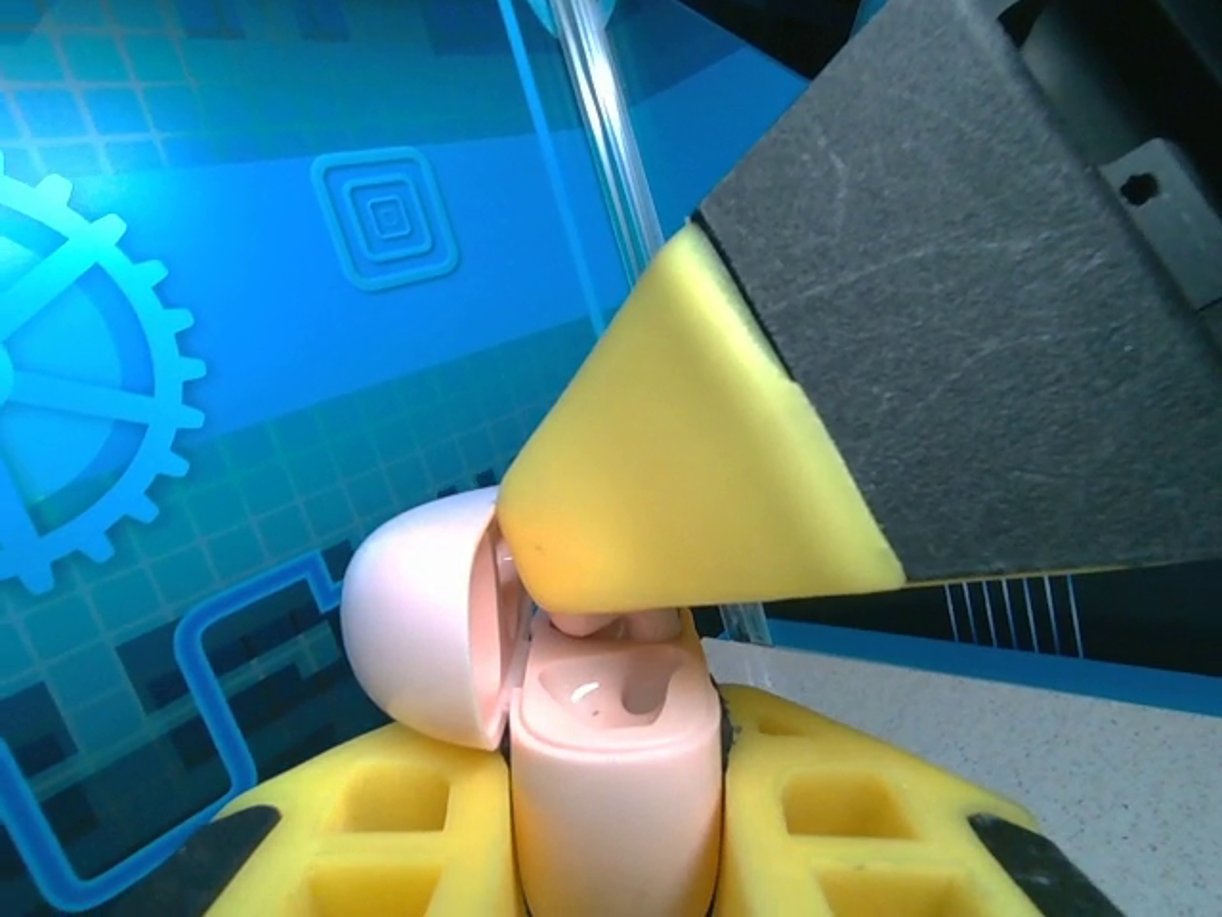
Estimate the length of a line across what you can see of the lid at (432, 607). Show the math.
Actual size ≈ 2.5 cm
Endpoints: (403, 515), (477, 748)
Size in pixels = √((477 − 403)² + (748 − 515)²) = 244 px
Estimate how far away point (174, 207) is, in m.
0.53
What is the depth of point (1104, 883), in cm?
44.5
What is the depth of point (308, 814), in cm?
6.4
